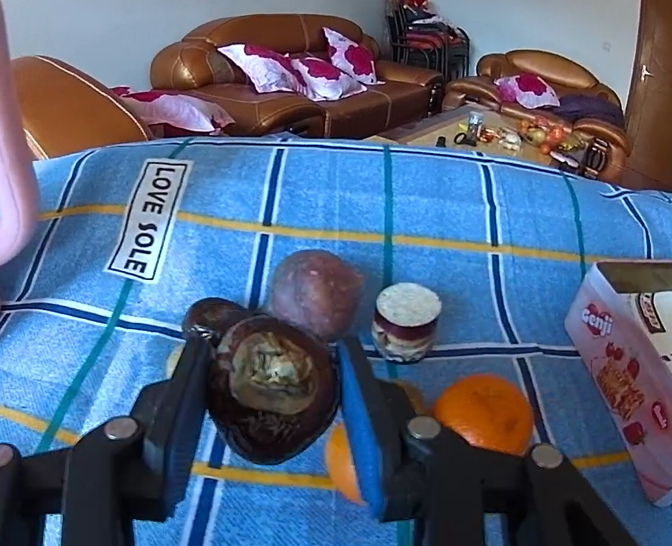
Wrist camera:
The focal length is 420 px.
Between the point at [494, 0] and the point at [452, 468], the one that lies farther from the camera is the point at [494, 0].
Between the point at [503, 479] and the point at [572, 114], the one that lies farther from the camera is the point at [572, 114].
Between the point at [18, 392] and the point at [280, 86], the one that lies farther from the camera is the point at [280, 86].
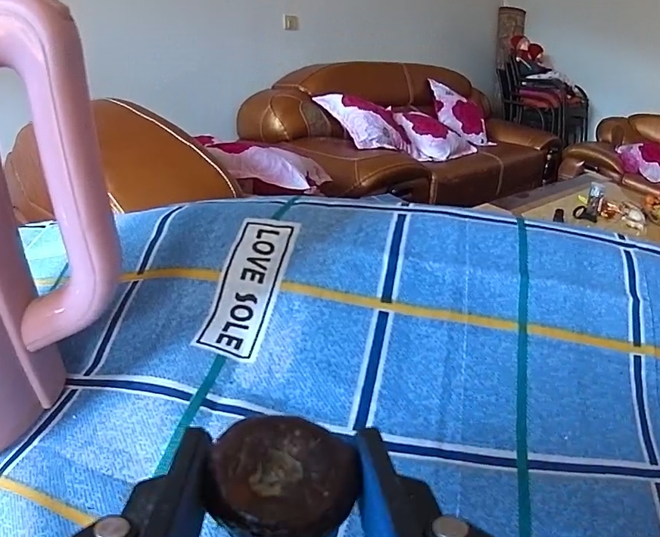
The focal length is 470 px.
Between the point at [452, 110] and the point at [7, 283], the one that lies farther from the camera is the point at [452, 110].
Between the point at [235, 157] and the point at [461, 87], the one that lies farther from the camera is the point at [461, 87].
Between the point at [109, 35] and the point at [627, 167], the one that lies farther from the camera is the point at [627, 167].
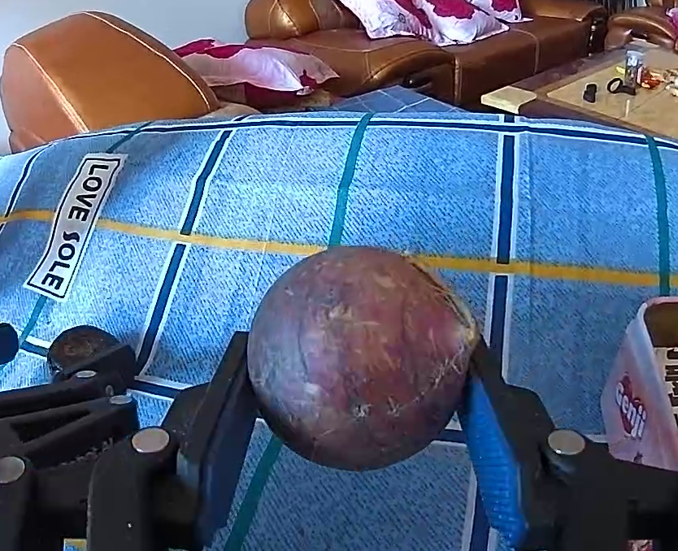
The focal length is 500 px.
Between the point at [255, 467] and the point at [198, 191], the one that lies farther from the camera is the point at [198, 191].
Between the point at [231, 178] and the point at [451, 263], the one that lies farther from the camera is the point at [231, 178].
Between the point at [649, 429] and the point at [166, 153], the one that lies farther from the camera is the point at [166, 153].
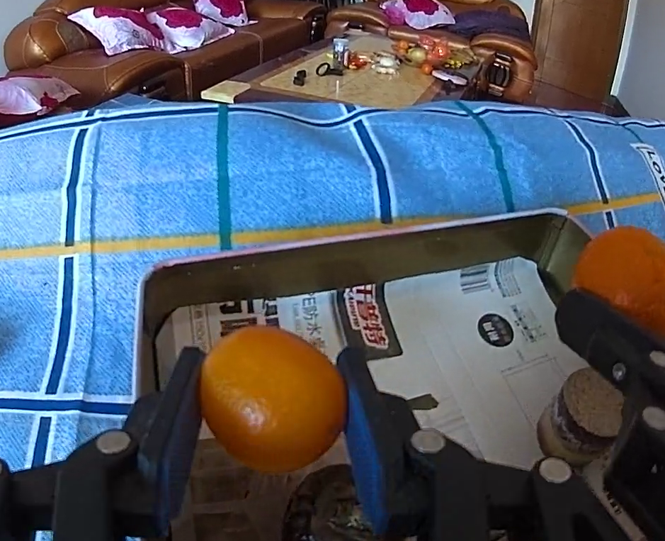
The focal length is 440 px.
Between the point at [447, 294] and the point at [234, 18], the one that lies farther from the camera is the point at [234, 18].
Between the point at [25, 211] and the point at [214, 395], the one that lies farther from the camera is the point at [25, 211].
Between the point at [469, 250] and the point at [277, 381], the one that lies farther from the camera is the point at [469, 250].
